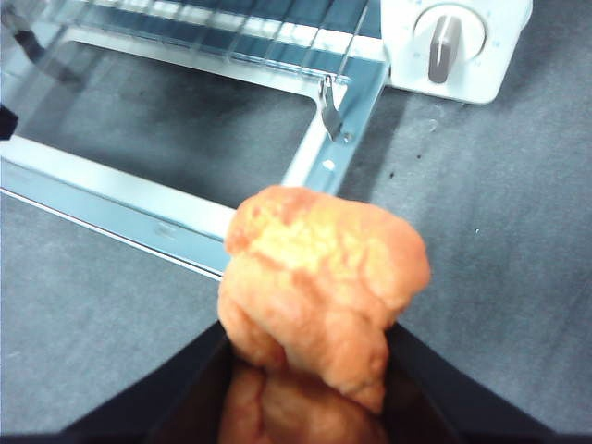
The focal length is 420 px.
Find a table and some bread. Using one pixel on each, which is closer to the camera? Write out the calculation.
Table: at (499, 232), depth ≈ 25.4 cm
Bread: at (319, 277), depth ≈ 9.0 cm
Comparison: 9.0 < 25.4
Answer: bread
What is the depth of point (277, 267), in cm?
9.1
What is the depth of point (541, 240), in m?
0.248
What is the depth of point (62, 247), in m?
0.305
